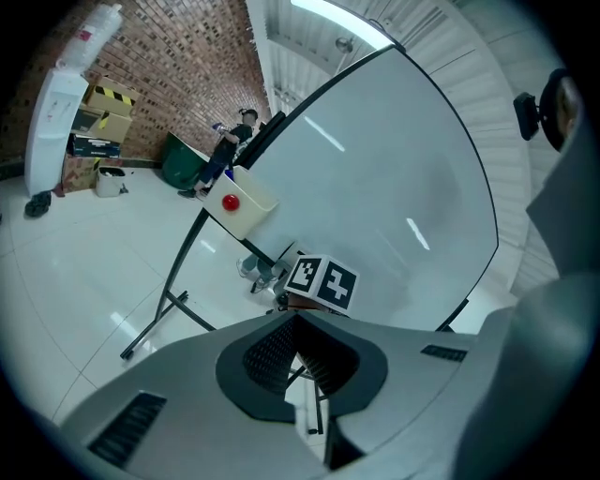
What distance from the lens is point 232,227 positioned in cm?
26.1

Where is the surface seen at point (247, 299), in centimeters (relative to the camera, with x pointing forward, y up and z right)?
(131.1, -64.7, -50.1)

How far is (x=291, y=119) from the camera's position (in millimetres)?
288

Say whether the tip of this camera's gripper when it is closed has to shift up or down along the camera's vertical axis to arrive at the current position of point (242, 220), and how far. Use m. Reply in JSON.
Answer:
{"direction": "up", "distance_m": 0.081}

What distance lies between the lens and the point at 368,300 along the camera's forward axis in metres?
0.44

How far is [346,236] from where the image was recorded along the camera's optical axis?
371mm

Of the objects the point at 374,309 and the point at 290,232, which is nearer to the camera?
the point at 290,232

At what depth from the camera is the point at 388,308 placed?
17.86 inches

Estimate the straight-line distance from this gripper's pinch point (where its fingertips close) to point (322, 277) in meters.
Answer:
0.09

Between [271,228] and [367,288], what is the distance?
0.36m

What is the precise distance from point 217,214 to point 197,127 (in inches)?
112.15

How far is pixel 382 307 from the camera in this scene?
44.9cm

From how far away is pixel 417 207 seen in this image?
1.158 feet

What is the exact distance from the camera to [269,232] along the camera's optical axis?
0.36 meters

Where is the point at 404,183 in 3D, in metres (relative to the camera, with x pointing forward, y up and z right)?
(0.334, 0.149, 0.307)

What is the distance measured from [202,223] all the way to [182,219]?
1.49m

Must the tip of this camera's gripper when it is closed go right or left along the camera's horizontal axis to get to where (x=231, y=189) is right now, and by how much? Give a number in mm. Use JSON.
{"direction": "left", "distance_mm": 127}

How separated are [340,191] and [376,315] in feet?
1.56

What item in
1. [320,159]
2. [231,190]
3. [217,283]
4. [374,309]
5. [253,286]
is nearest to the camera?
[231,190]

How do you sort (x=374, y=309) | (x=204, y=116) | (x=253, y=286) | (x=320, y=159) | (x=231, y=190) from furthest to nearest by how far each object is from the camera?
(x=204, y=116), (x=253, y=286), (x=374, y=309), (x=320, y=159), (x=231, y=190)

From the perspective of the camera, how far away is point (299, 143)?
307 mm

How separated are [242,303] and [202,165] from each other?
1891mm

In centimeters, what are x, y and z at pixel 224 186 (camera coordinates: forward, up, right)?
(23.7, 9.1, -13.3)

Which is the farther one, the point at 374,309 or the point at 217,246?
the point at 217,246

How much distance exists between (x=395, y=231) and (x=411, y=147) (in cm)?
25.4

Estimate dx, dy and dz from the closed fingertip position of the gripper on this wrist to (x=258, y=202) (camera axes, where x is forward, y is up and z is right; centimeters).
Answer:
(18.1, 12.4, -9.0)

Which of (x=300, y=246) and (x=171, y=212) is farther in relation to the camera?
(x=171, y=212)
